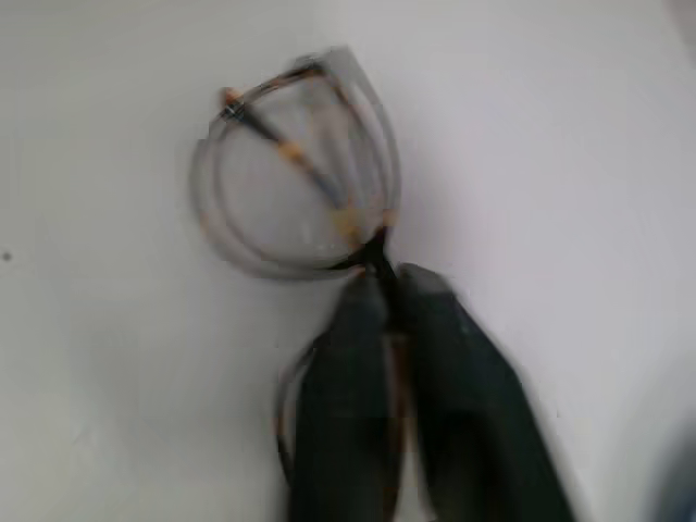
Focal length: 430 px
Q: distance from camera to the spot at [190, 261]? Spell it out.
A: Ten centimetres
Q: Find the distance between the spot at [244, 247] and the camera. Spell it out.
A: Eleven centimetres
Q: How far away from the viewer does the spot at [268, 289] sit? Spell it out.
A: Eleven centimetres
